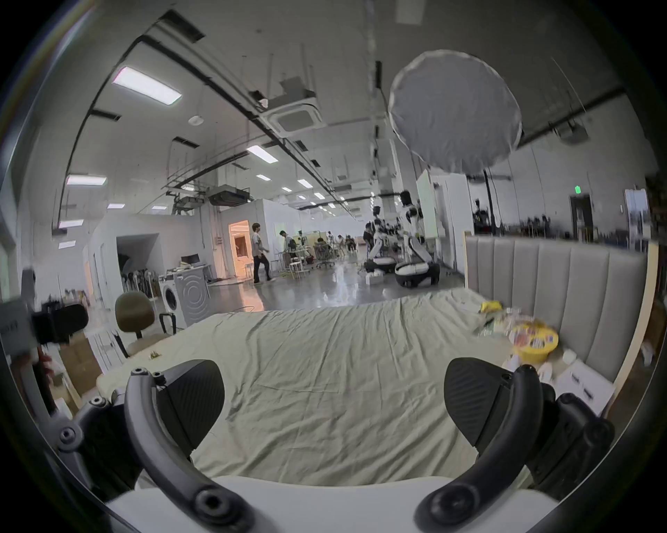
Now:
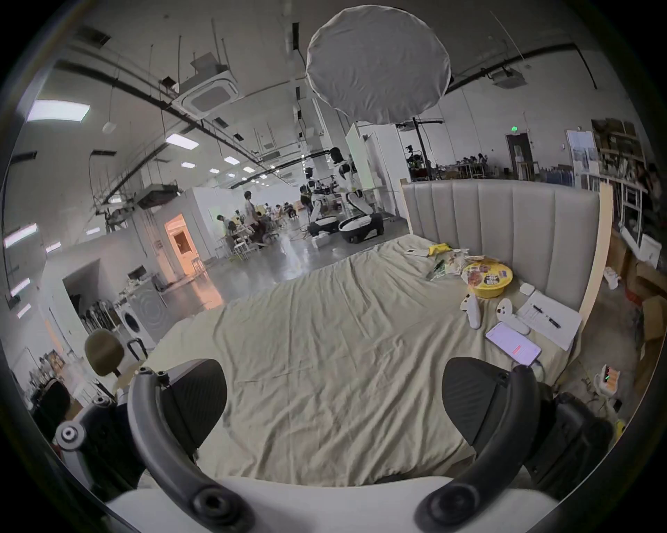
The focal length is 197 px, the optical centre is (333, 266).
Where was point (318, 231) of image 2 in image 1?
[373, 269]
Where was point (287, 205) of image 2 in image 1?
[348, 238]
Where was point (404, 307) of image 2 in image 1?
[445, 357]
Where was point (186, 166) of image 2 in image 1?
[261, 177]
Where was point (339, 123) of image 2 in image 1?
[412, 167]
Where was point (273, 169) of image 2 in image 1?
[342, 200]
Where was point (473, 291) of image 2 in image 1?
[517, 352]
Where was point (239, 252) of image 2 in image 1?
[293, 270]
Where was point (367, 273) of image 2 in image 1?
[415, 317]
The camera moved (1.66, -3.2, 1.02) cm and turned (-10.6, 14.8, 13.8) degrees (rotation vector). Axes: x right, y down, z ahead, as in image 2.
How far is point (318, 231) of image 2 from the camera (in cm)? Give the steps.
Same point in image 1: (373, 269)
Lens distortion: small
Without the rotation = (373, 269) rotated by (10.6, -14.8, -13.8) degrees = (317, 229)
Parallax in y = 229 − 231 = -2 px, too small to triangulate
Depth ≈ 415.6 cm
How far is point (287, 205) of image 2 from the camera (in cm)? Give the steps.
Same point in image 1: (348, 238)
Lens distortion: small
Without the rotation = (348, 238) rotated by (10.6, -14.8, -13.8) degrees = (284, 202)
Parallax in x = 284 − 287 = -3 px, too small to triangulate
Depth ≈ 679.3 cm
